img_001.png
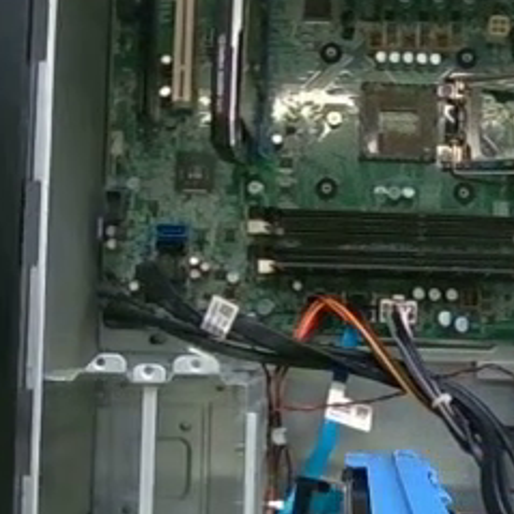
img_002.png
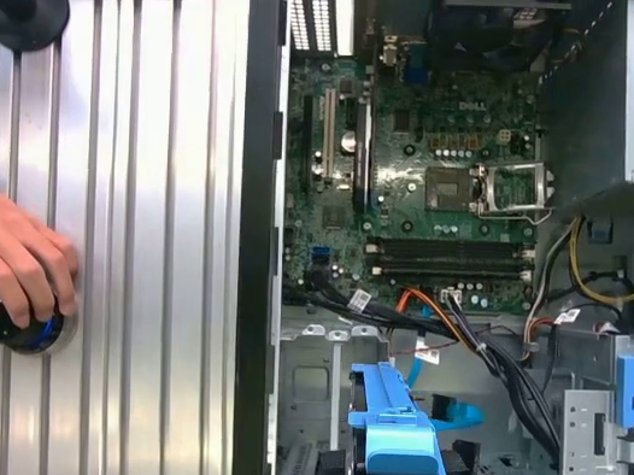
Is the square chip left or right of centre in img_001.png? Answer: right
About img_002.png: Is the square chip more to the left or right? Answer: right
